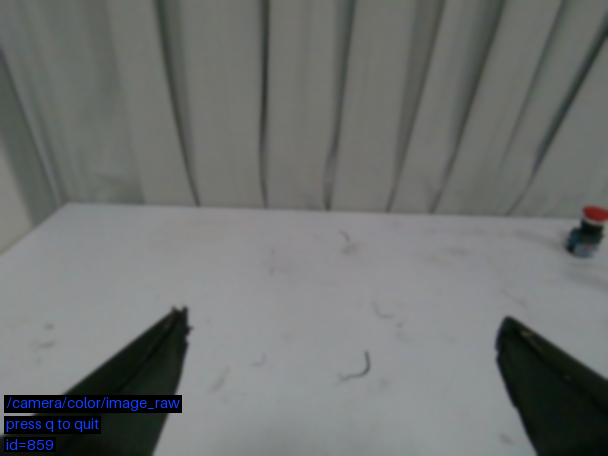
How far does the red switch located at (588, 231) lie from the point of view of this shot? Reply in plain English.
I'd say 23.0 in.
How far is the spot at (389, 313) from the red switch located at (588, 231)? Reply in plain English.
Approximately 14.4 in.
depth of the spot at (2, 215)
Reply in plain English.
Close to 22.1 in.
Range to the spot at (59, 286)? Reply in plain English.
19.8 in or so.
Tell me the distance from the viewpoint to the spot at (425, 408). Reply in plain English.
Estimated at 14.4 in.
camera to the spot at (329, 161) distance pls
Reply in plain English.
25.4 in or so.
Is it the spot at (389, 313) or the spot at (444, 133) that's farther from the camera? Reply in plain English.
The more distant is the spot at (444, 133).
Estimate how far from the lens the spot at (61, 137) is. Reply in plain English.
24.3 in, roughly.
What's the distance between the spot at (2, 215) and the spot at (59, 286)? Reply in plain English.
Roughly 6.6 in.
